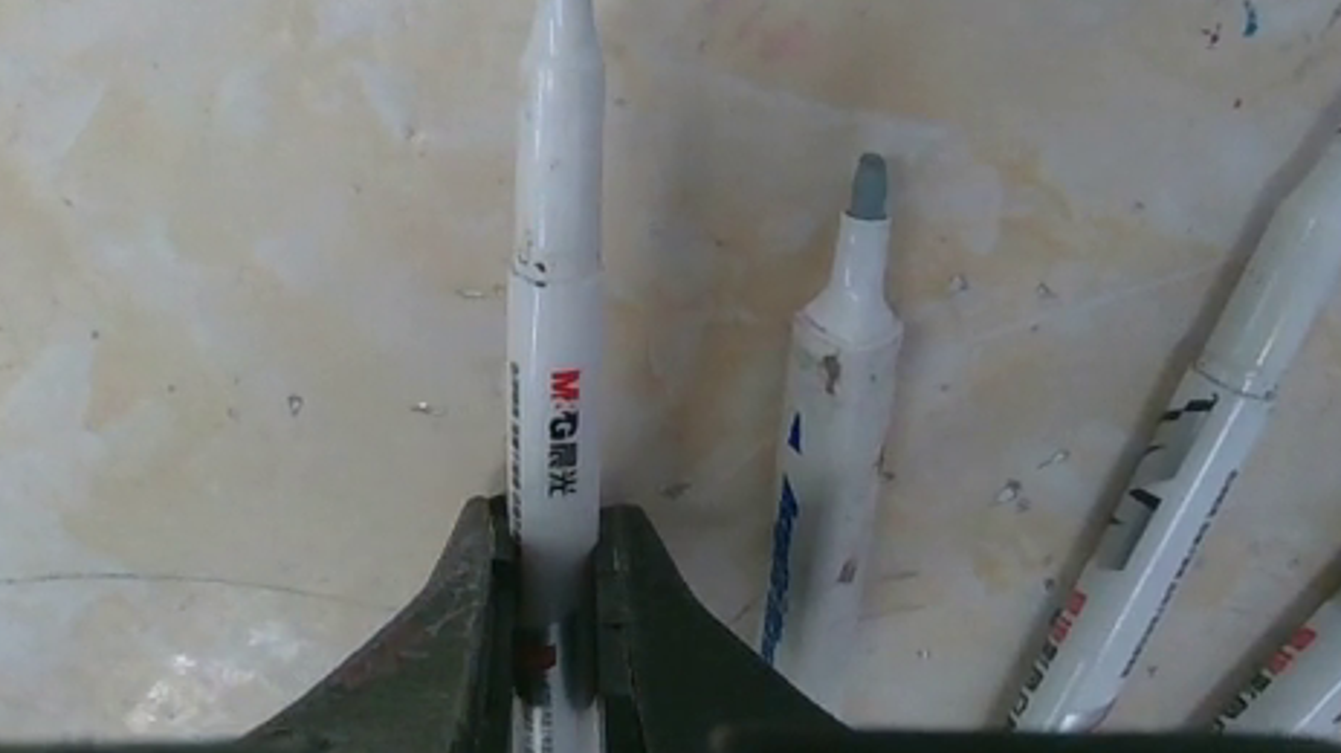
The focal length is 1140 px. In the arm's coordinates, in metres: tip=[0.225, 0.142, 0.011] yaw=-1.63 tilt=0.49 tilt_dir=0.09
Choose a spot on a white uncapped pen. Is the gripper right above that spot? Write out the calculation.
White uncapped pen: pixel (557, 380)
Going straight down, the gripper lands at: (573, 514)
Gap right in the picture ~ 0.000 m
Gap up in the picture ~ 0.029 m
Picture right, in the arm's axes = (cos(yaw), sin(yaw)) = (cos(-1.63), sin(-1.63)) = (-0.059, -0.998)
Picture up, in the arm's axes = (-sin(yaw), cos(yaw)) = (0.998, -0.059)
Move = gap right * picture right + gap up * picture up = 0.000 * (-0.059, -0.998) + 0.029 * (0.998, -0.059) = (0.029, -0.002) m
Target = tip + move = (0.225, 0.142) + (0.029, -0.002) = (0.254, 0.140) m
Length of the move = sqrt(0.029**2 + (-0.002)**2) = 0.029 m
Lined up (within 0.02 m)? 0.029 >= 0.02, so no
